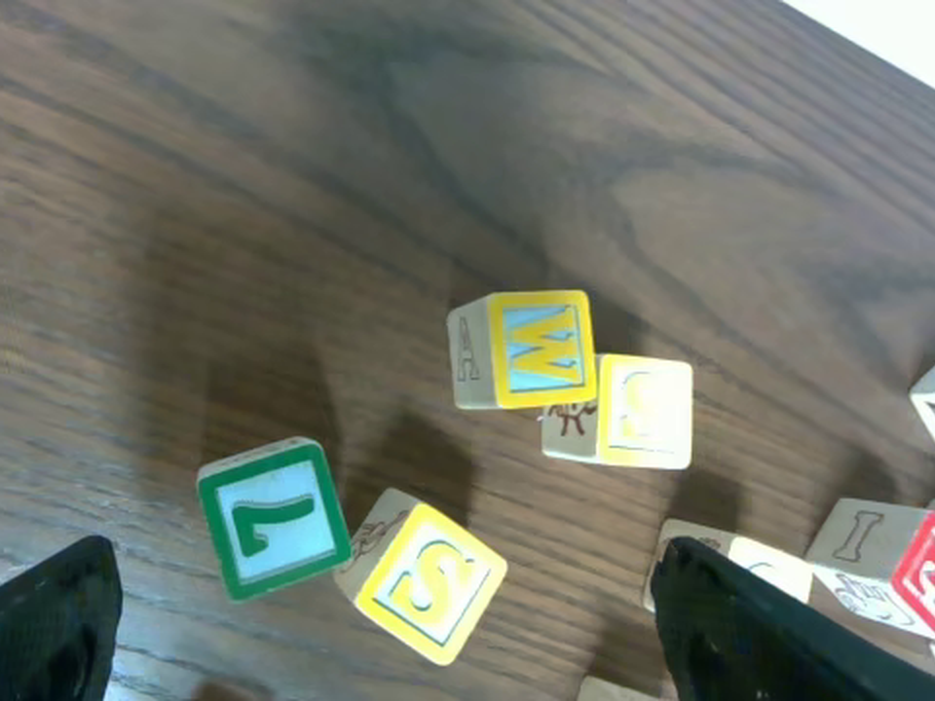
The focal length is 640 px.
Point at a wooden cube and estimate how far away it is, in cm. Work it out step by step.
Location: (419, 577)
Edges: (383, 628), (453, 525)
Apparent span = √((453 - 383)² + (628 - 525)²) = 125 px
Real span ≈ 2.9 cm
Depth = focal length × real span / apparent span = 640 × 2.9 / 125 = 14.8 cm
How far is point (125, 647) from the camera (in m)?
0.162
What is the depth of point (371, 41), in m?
0.194
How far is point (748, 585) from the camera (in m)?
0.076
